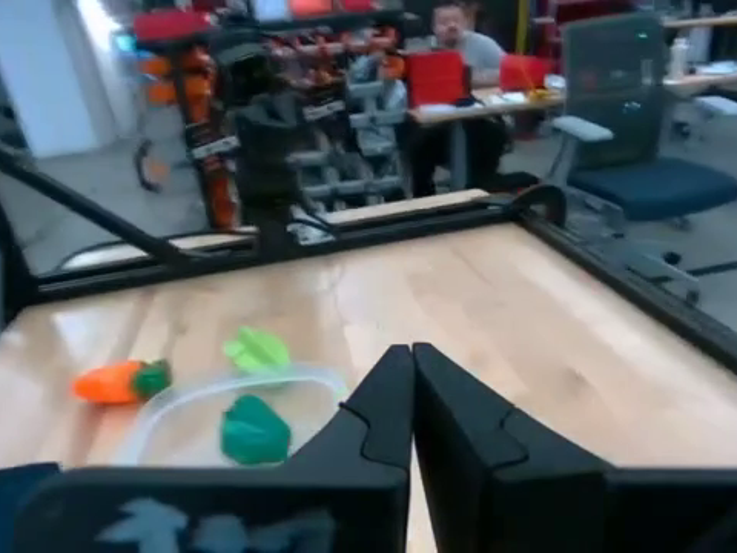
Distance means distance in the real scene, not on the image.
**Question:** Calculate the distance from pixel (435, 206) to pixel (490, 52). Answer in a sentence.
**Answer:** The distance of pixel (435, 206) from pixel (490, 52) is about 2.31 m.

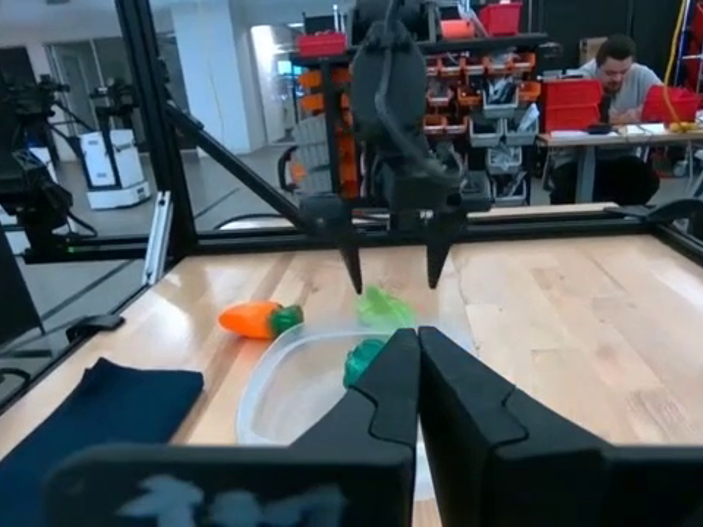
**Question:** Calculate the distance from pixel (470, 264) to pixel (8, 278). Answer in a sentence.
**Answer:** The distance of pixel (470, 264) from pixel (8, 278) is about 2.50 m.

